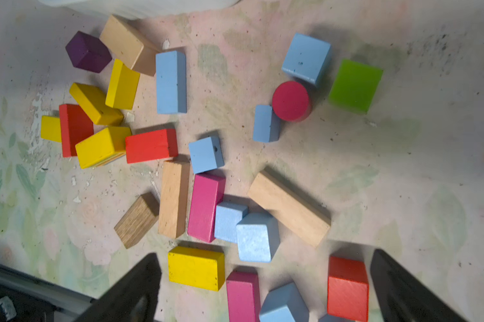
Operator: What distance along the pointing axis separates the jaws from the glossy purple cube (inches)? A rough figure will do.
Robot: Approx. 8 inches.
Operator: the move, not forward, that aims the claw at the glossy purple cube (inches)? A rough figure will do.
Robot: Left 8 inches / up 2 inches.
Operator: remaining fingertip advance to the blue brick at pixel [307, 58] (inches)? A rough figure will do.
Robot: Approx. 5 inches.
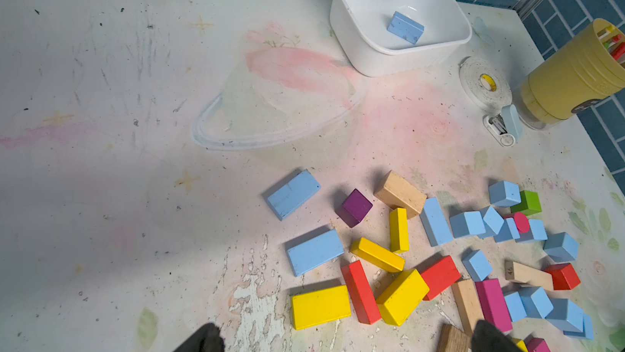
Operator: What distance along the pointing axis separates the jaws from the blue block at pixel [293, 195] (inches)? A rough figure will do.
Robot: Approx. 8 inches.
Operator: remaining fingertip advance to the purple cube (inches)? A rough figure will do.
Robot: Approx. 8 inches.
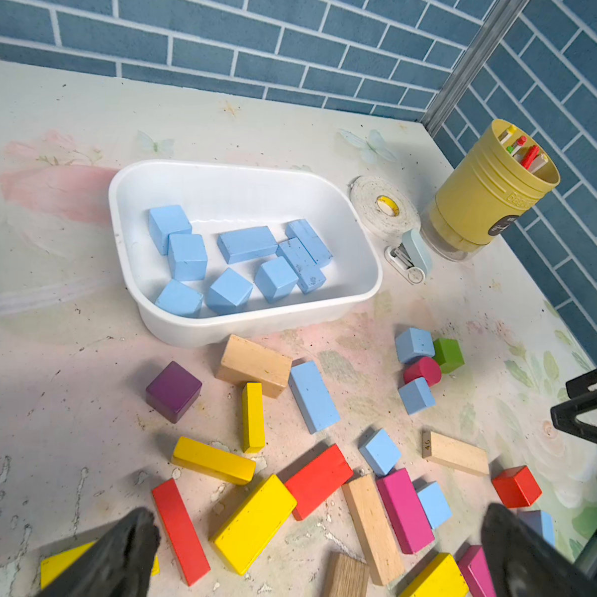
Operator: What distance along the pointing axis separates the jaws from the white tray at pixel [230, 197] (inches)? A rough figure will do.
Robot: Approx. 12 inches.
